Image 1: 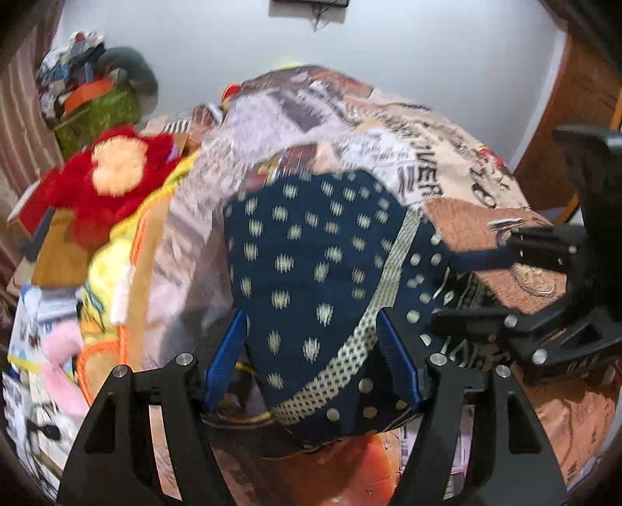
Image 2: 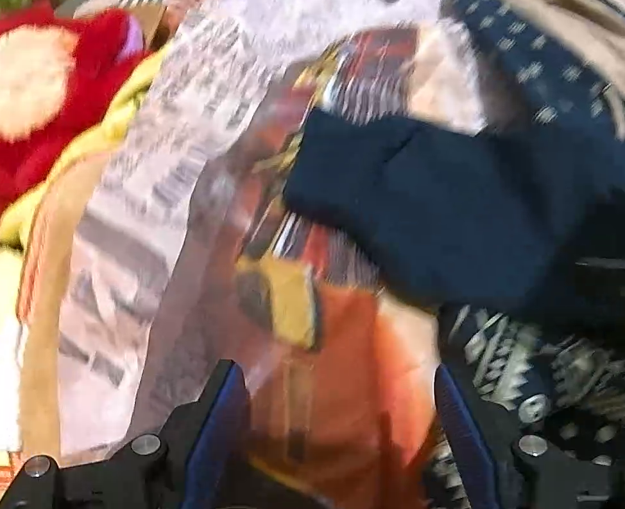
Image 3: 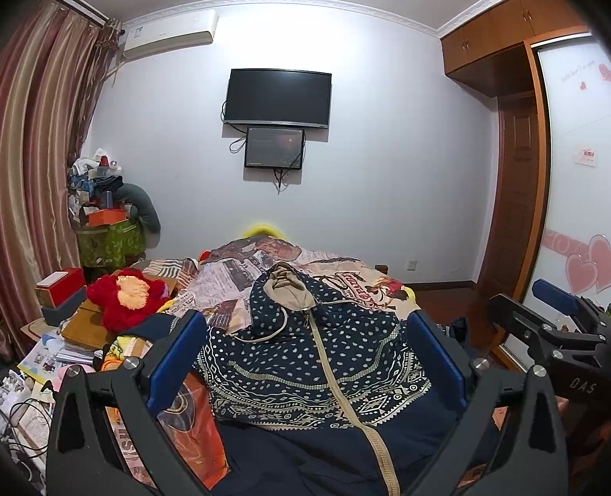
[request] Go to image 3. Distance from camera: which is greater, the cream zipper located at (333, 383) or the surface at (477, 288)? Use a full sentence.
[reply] In terms of distance to the camera, between the cream zipper located at (333, 383) and the surface at (477, 288) the larger belongs to the surface at (477, 288).
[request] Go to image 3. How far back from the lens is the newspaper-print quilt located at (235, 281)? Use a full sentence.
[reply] The camera is separated from the newspaper-print quilt located at (235, 281) by 0.820 m.
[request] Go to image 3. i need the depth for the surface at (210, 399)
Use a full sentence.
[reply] Seen from the camera, the surface at (210, 399) lies at a depth of 0.350 m.
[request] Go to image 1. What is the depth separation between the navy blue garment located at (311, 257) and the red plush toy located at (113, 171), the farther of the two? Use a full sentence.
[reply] The front-to-back separation from the navy blue garment located at (311, 257) back to the red plush toy located at (113, 171) is 0.113 m.
